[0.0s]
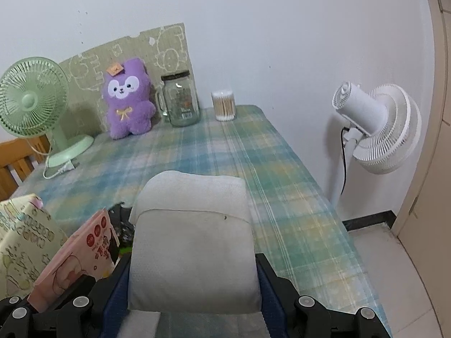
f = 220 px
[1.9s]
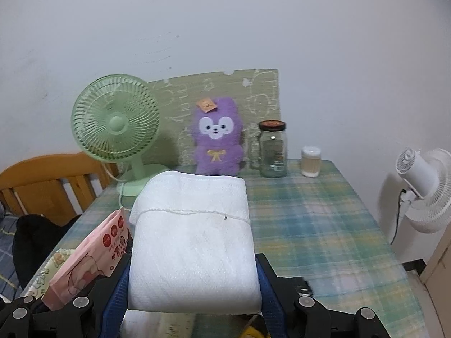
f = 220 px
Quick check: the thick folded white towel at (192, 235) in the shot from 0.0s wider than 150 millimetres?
No.
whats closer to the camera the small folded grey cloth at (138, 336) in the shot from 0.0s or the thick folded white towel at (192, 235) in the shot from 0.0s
The thick folded white towel.
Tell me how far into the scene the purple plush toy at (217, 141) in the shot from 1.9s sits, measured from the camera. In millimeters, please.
549 millimetres.
